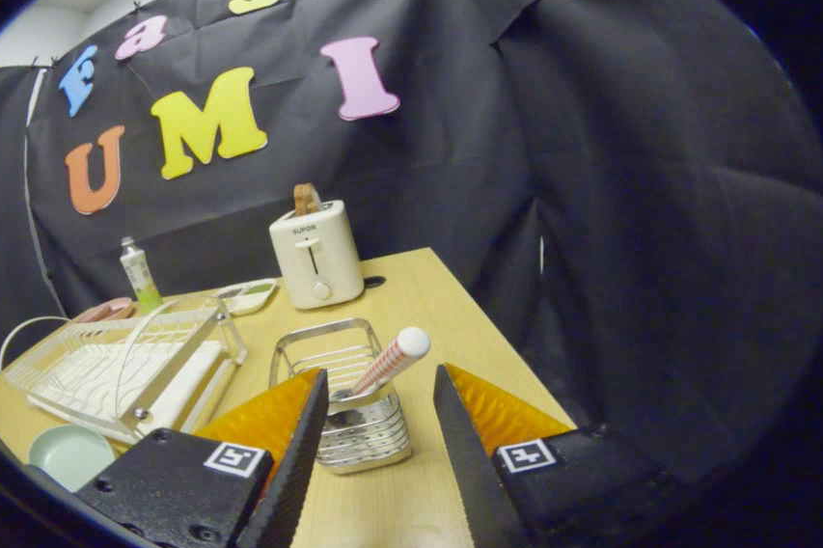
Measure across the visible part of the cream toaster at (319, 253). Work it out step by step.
Physical span ≈ 12.9 cm
Edges: (278, 265), (354, 244)
Span in the image = sqrt((354 - 278)^2 + (265 - 244)^2) = 79 px
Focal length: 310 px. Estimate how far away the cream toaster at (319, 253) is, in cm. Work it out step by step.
Depth = focal length * physical span / span in the image = 310 * 12.9 / 79 = 50.6 cm
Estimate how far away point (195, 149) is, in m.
0.709
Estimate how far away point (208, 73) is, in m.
0.652
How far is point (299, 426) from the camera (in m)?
0.090
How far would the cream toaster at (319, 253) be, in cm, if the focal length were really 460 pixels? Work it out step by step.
Depth = focal length * physical span / span in the image = 460 * 12.9 / 79 = 75.1 cm
